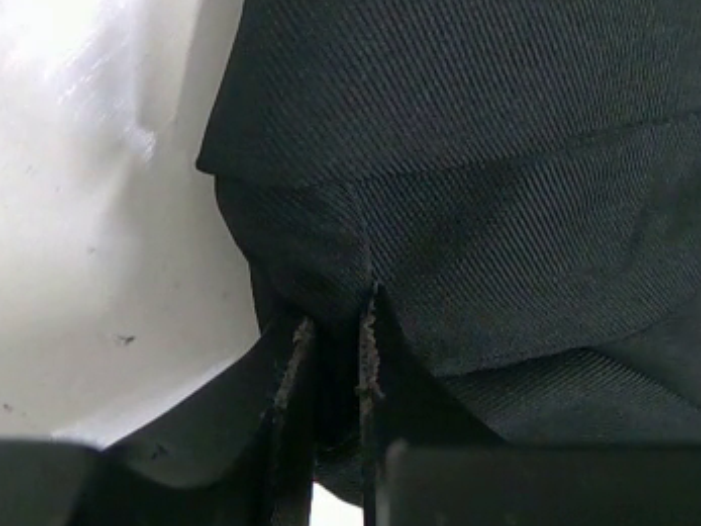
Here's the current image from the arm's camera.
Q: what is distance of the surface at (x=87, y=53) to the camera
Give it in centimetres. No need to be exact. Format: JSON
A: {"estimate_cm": 11}
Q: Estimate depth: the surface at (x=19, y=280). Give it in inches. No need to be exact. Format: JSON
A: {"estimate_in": 5}
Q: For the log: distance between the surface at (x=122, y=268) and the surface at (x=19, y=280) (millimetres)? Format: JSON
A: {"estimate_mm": 16}
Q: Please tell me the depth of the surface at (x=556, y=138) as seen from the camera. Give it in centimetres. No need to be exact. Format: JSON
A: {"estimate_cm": 15}
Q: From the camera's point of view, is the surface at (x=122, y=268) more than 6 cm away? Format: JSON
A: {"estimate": true}
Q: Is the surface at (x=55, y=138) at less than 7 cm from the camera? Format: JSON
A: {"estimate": false}
